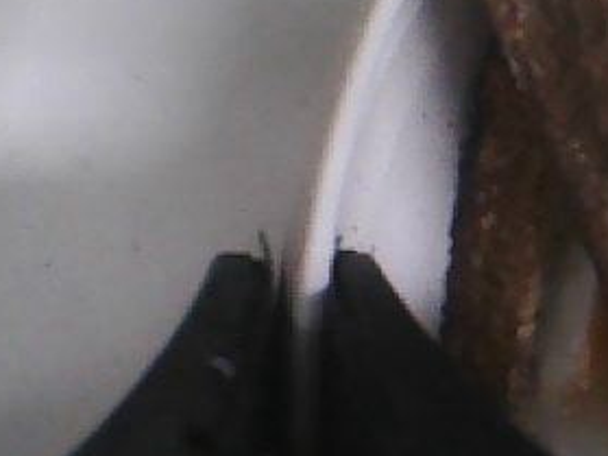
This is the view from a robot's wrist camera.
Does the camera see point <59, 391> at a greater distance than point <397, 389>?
Yep
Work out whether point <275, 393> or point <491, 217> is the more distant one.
Point <491, 217>
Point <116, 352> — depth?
~170 mm
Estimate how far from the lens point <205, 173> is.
~185 mm
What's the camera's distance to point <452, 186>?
~160 mm
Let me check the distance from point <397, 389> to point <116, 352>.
~88 mm
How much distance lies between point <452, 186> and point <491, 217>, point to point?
~9 mm
